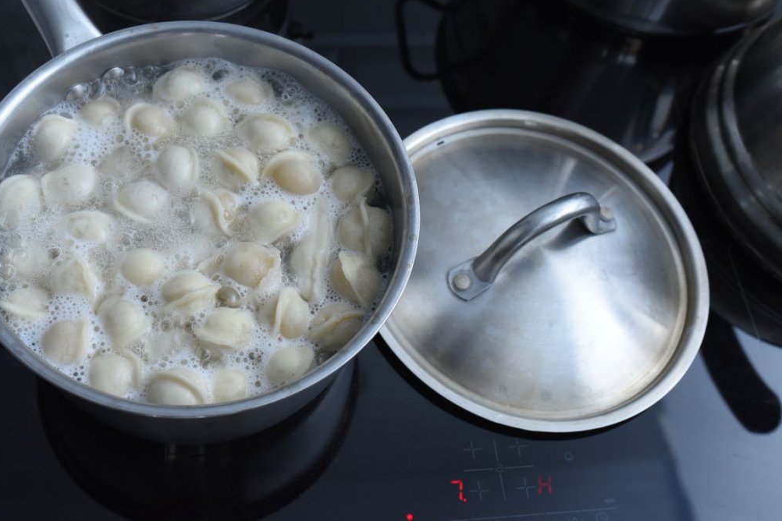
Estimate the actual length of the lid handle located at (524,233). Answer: About 87 millimetres
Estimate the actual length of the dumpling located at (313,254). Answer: About 49 millimetres
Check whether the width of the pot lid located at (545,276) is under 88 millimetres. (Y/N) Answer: N
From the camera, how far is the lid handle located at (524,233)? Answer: About 505 millimetres
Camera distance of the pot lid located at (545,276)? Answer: About 545 millimetres
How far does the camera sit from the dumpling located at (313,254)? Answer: About 503 millimetres
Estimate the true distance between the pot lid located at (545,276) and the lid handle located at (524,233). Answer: About 50 millimetres
